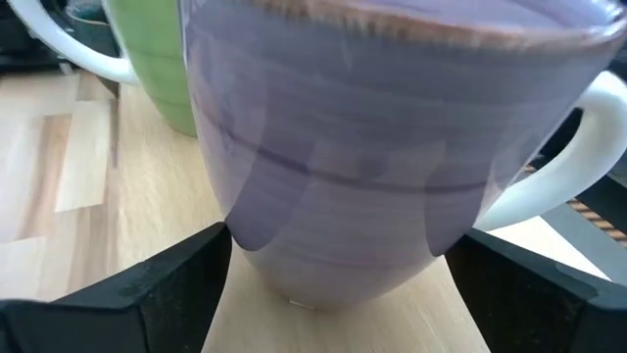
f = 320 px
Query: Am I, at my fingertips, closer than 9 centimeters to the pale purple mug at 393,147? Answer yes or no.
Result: yes
